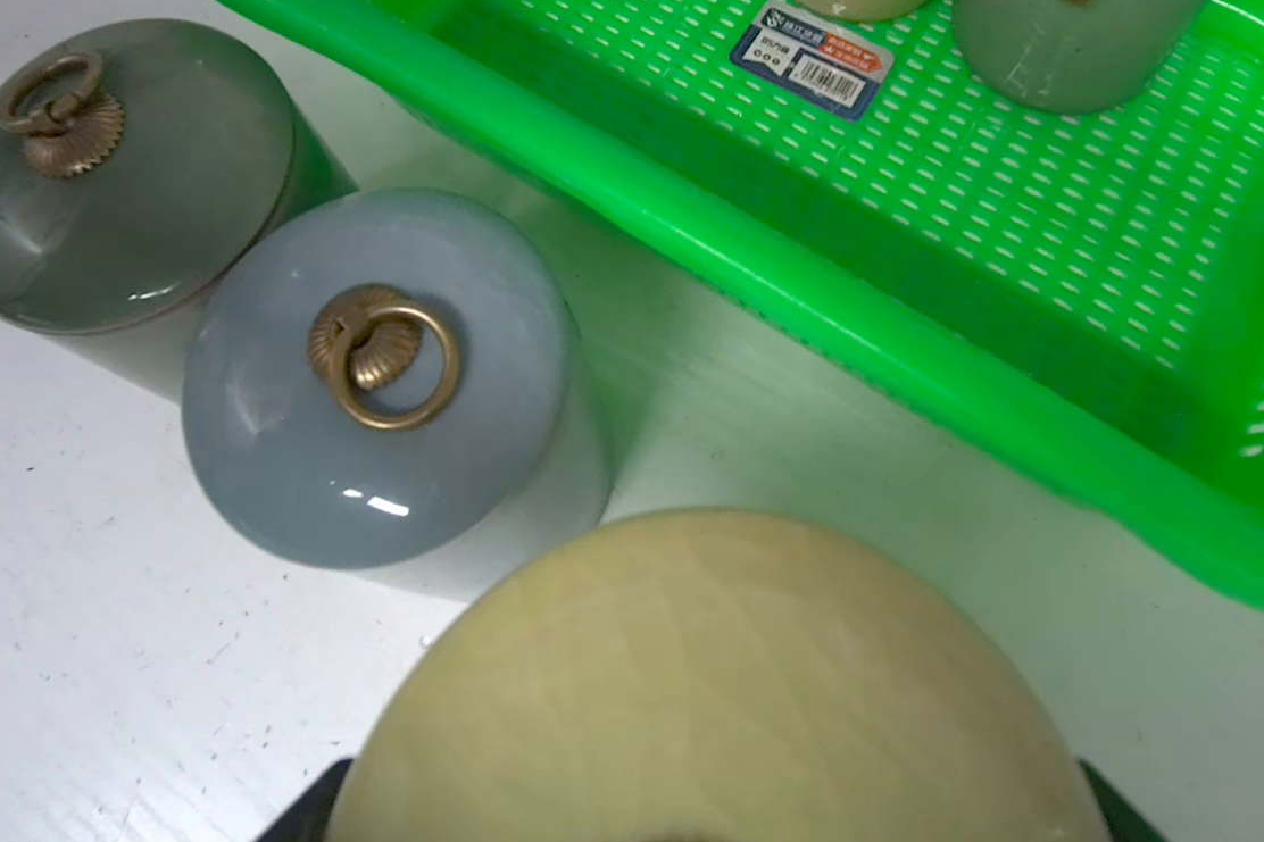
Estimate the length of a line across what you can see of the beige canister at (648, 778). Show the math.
Physical size ≈ 7.4 cm
Opposite edges: (347, 778), (1086, 778)
Size in the image = 1086 - 347 = 739 px
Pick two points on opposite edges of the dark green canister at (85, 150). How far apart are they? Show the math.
Physical size ≈ 6.4 cm
Opposite edges: (6, 83), (226, 270)
Size in the image = √((226 - 6)² + (270 - 83)²) = 289 px
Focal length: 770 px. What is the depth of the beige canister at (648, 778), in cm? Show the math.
Distance = focal length × physical size / size in the image = 770 × 7.4 / 739 = 7.7 cm
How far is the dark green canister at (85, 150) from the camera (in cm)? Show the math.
Distance = focal length × physical size / size in the image = 770 × 6.4 / 289 = 17.1 cm
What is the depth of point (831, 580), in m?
0.08
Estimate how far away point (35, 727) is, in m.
0.21
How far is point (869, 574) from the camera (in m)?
0.08
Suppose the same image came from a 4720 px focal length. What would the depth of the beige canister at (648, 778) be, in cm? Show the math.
Distance = focal length × physical size / size in the image = 4720 × 7.4 / 739 = 47.3 cm
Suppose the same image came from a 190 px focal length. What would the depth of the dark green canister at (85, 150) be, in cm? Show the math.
Distance = focal length × physical size / size in the image = 190 × 6.4 / 289 = 4.2 cm
